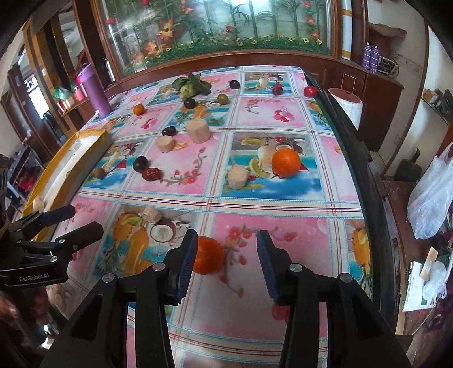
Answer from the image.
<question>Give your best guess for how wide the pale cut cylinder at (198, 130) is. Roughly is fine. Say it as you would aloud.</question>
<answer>Thirty-four millimetres.</answer>
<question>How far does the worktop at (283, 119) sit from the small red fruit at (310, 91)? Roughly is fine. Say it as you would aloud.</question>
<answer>One hundred forty-three millimetres.</answer>
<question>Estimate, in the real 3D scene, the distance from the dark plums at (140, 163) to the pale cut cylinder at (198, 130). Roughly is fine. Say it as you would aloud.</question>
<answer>One hundred two millimetres.</answer>
